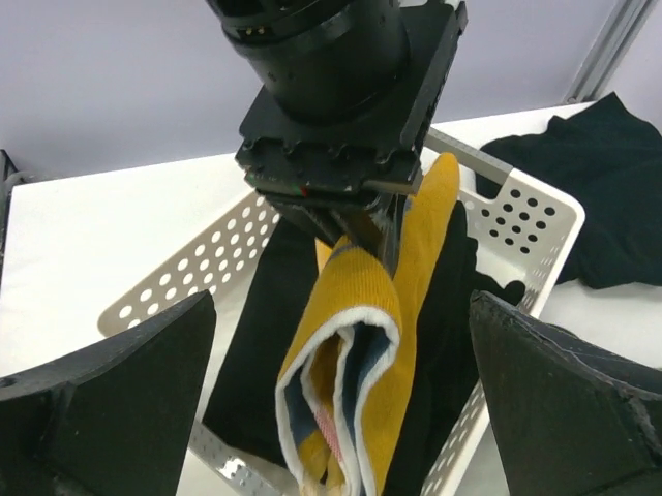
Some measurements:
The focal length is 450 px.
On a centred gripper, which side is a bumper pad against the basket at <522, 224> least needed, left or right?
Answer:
left
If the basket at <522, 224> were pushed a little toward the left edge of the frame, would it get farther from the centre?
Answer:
no
